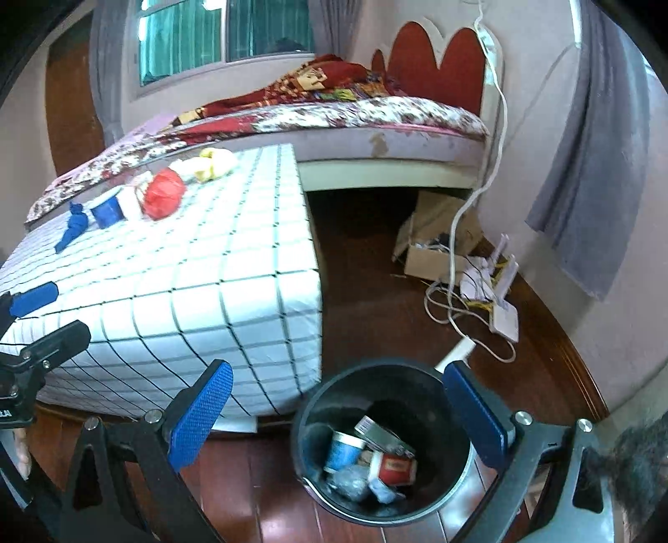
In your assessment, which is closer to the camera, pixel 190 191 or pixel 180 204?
pixel 180 204

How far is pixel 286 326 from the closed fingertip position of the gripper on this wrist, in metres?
0.099

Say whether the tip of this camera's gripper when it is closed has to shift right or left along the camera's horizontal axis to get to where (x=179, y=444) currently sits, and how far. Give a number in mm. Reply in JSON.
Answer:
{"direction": "left", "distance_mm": 50}

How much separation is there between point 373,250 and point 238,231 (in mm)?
761

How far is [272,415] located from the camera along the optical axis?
1.378ft

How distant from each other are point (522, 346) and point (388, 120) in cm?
80.5

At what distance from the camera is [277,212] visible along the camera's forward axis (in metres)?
0.268

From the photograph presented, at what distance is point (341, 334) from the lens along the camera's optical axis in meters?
0.694

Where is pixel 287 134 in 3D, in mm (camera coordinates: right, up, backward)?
(-133, 421, -604)

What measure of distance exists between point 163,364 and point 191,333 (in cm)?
7.1

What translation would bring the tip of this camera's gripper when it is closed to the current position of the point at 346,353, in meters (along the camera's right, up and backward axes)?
(0.024, -0.133, -0.520)

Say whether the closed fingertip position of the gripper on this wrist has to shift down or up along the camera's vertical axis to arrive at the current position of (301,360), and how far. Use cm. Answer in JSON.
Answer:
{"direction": "down", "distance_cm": 4.1}

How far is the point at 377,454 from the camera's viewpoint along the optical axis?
38.3cm

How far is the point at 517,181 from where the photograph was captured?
66.8cm

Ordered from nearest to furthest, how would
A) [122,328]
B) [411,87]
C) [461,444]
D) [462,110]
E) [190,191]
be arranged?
1. [122,328]
2. [461,444]
3. [190,191]
4. [462,110]
5. [411,87]

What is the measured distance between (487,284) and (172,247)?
2.854 ft

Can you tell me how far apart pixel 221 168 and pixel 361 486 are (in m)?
0.593

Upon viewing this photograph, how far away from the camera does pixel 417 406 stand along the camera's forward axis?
0.396 meters

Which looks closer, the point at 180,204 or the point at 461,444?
the point at 461,444

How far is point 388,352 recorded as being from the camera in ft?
2.134

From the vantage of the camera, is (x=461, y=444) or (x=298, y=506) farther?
(x=298, y=506)

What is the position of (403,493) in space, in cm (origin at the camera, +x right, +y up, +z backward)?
(11.2, -34.4, -31.6)

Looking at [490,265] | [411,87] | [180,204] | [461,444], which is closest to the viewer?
[461,444]

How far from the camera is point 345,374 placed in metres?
0.345

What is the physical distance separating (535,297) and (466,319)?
0.952 feet

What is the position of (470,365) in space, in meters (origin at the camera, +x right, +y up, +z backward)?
(0.358, -0.207, -0.598)

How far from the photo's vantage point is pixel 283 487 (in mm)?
394
